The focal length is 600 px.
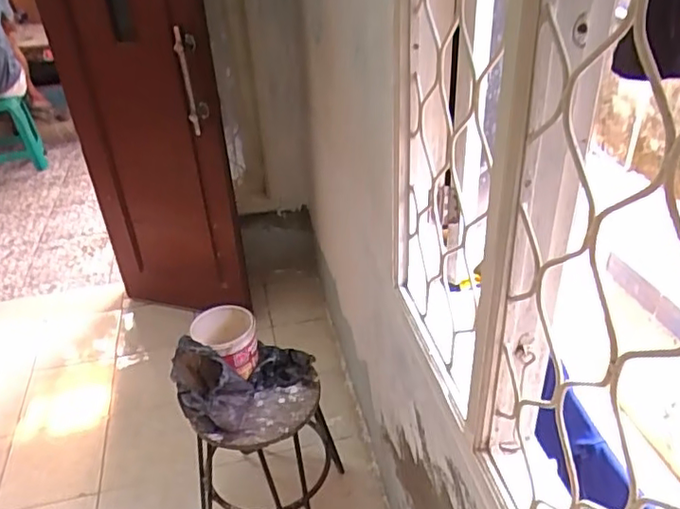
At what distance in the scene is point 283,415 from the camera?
4.738ft

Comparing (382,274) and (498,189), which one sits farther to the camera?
(382,274)

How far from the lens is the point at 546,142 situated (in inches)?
25.12

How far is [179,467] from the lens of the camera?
80.81 inches

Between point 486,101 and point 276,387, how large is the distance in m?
0.835

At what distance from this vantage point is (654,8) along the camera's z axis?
576mm

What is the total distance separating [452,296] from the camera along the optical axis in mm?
2085

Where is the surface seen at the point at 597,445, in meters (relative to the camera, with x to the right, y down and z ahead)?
(0.489, 0.363, 1.132)

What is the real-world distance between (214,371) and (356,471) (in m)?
0.672

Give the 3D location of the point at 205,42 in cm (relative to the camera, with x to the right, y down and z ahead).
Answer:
(-41.3, -65.6, 183.6)

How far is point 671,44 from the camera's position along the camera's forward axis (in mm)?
641

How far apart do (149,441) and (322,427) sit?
756mm

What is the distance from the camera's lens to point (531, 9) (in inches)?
23.13

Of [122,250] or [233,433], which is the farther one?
[122,250]

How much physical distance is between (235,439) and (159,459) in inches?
32.93

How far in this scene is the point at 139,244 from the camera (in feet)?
7.892

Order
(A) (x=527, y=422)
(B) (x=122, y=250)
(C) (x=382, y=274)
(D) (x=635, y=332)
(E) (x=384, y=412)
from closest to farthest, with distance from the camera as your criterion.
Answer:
(A) (x=527, y=422), (C) (x=382, y=274), (E) (x=384, y=412), (D) (x=635, y=332), (B) (x=122, y=250)

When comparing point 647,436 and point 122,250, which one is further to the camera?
point 122,250

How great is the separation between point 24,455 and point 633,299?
79.33 inches

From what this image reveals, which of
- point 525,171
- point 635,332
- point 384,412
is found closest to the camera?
point 525,171

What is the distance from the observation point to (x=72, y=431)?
1981 mm

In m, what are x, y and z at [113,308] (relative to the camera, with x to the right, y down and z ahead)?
(-1.020, 0.245, 2.678)

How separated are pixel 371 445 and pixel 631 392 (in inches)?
33.17
